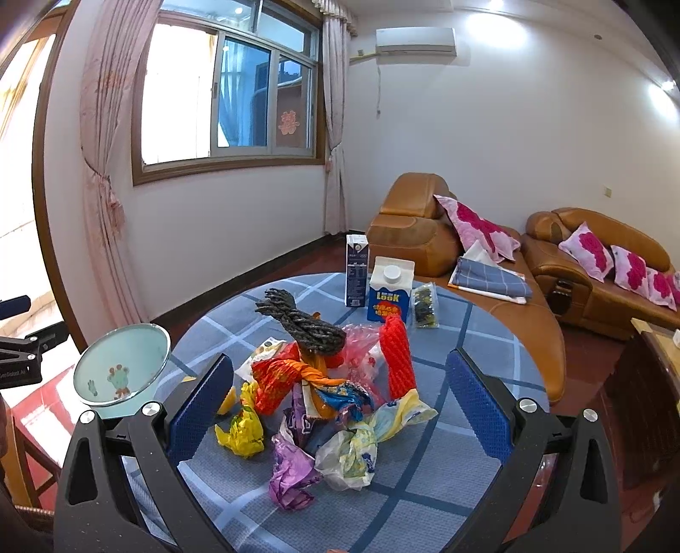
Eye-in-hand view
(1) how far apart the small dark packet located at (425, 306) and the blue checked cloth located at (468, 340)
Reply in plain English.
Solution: The blue checked cloth located at (468, 340) lies at a distance from the small dark packet located at (425, 306) of about 4.4 inches.
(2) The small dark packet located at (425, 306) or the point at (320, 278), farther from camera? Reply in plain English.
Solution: Of the small dark packet located at (425, 306) and the point at (320, 278), the one sitting further away is the point at (320, 278).
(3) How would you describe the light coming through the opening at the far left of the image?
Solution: Very bright and overexposed
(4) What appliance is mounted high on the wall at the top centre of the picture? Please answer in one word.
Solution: Airconditioner
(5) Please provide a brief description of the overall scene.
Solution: The photo shows a living room with a round table covered by a blue checked cloth, on which crumpled wrappers, cartons and other items are gathered. Brown sofas with pink and white cushions stand against the far wall, and a curtained window is on the left. Two dark gripper jaws with blue pads extend into the foreground.
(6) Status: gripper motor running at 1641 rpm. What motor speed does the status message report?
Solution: 1641 rpm
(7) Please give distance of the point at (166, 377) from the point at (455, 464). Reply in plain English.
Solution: Going straight from the point at (166, 377) to the point at (455, 464) covers 15.1 inches.
